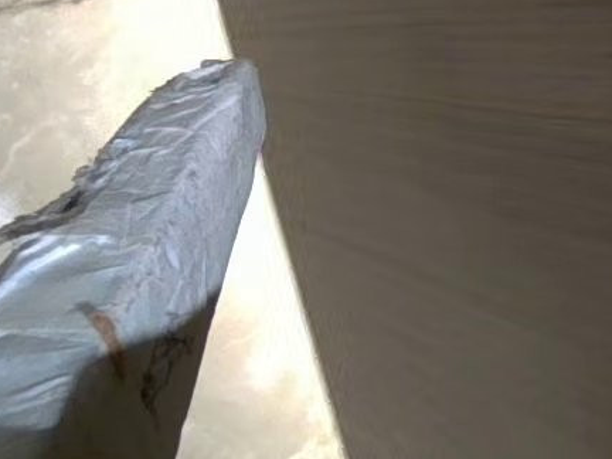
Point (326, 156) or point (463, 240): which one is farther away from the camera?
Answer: Point (326, 156)
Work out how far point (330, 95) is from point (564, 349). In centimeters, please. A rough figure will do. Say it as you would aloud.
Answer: Ten centimetres
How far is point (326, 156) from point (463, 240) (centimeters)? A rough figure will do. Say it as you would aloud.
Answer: Seven centimetres
